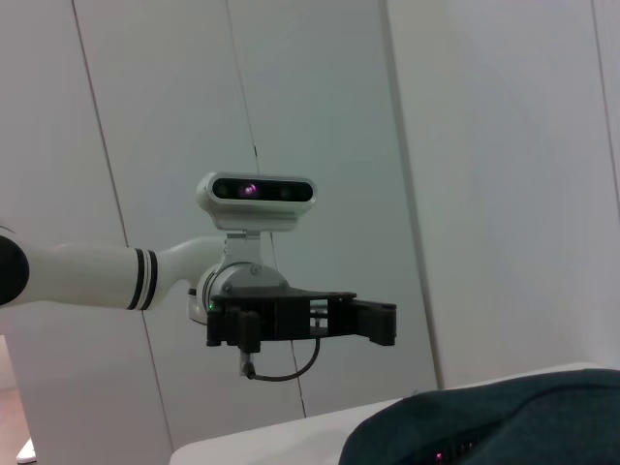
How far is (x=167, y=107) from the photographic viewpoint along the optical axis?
142.9cm

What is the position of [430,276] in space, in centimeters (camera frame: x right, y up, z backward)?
(28.0, -10.4, -144.4)

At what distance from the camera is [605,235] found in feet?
2.396

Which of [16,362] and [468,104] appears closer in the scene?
[468,104]

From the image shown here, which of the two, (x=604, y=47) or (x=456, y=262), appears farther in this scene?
(x=456, y=262)

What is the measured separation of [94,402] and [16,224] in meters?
0.511

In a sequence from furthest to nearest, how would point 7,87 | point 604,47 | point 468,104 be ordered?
1. point 7,87
2. point 468,104
3. point 604,47

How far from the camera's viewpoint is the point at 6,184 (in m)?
1.429

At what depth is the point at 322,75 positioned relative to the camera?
144.1cm

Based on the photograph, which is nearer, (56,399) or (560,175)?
(560,175)

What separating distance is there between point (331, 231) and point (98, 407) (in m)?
0.785

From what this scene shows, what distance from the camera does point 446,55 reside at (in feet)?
3.596

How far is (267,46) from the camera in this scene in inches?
56.15

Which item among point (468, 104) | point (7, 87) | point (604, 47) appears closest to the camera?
point (604, 47)

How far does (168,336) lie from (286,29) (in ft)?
2.772

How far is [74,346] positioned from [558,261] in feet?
4.076

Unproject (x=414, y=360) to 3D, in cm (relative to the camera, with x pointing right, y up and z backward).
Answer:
(26.1, -33.9, -157.6)

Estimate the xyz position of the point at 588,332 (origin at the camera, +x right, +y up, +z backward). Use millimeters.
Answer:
(374, -135, -815)

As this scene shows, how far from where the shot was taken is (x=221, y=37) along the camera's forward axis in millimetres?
1418

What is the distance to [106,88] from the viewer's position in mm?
1416

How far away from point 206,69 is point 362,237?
56.5cm

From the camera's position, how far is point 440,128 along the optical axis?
1196 millimetres

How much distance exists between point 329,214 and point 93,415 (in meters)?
0.831
